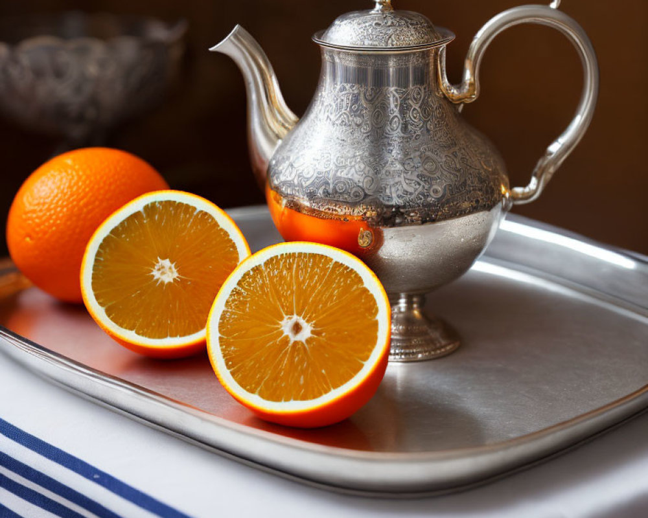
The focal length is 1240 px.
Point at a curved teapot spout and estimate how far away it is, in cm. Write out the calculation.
Position in the image: (258, 99)
Edges: (239, 25), (264, 184)
Apparent size = √((264 − 239)² + (184 − 25)²) = 161 px
Real size ≈ 7.7 cm
Depth = focal length × real size ÷ apparent size = 1240 × 7.7 ÷ 161 = 59.3 cm
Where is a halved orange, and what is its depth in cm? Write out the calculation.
Position in the image: (300, 334)
Edges: (297, 426), (304, 242)
Apparent size = √((304 − 297)² + (426 − 242)²) = 184 px
Real size ≈ 7.4 cm
Depth = focal length × real size ÷ apparent size = 1240 × 7.4 ÷ 184 = 49.9 cm
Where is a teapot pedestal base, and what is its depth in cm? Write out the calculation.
Position in the image: (418, 332)
Edges: (391, 305), (444, 355)
Apparent size = √((444 − 391)² + (355 − 305)²) = 73 px
Real size ≈ 3.4 cm
Depth = focal length × real size ÷ apparent size = 1240 × 3.4 ÷ 73 = 57.8 cm
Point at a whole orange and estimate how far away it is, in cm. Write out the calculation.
Position in the image: (71, 212)
Edges: (21, 270), (123, 151)
Apparent size = √((123 − 21)² + (270 − 151)²) = 157 px
Real size ≈ 7.5 cm
Depth = focal length × real size ÷ apparent size = 1240 × 7.5 ÷ 157 = 59.2 cm
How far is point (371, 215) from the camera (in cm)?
52.7
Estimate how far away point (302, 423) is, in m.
0.494
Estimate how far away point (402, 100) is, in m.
0.535
